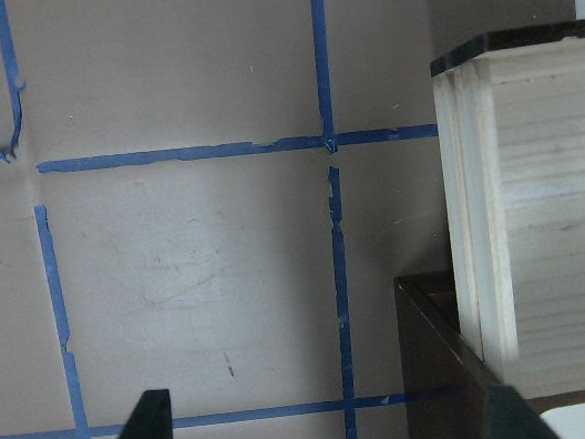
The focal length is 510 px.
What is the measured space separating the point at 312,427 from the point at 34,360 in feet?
0.829

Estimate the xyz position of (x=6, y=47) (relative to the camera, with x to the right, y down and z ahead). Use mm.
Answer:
(-220, -132, 390)

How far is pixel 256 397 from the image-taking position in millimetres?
461

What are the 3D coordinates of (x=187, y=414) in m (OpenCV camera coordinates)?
(-0.094, 0.174, 0.460)

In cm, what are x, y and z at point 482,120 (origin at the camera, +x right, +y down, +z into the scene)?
(9.9, -5.2, 26.8)

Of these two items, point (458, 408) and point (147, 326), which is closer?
point (458, 408)

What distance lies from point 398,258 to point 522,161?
0.155 m

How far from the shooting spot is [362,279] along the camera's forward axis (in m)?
0.445

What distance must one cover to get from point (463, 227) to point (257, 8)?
229 millimetres

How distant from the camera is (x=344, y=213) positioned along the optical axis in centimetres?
43.2

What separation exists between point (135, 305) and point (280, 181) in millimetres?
163

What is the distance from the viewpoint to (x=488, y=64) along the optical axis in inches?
10.29

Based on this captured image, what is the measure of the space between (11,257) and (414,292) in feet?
1.088

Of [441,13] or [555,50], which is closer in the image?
[555,50]

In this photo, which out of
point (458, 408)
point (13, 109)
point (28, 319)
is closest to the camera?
point (458, 408)

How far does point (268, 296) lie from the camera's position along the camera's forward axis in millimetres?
443

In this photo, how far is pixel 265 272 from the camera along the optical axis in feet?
1.437

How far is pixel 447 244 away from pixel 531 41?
9.16 inches

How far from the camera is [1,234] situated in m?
0.418

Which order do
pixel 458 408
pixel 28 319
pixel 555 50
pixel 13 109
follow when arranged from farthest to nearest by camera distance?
1. pixel 28 319
2. pixel 13 109
3. pixel 458 408
4. pixel 555 50

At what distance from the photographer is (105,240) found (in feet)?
1.392

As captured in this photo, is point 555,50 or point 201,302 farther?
point 201,302

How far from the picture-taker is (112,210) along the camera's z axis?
0.420 meters
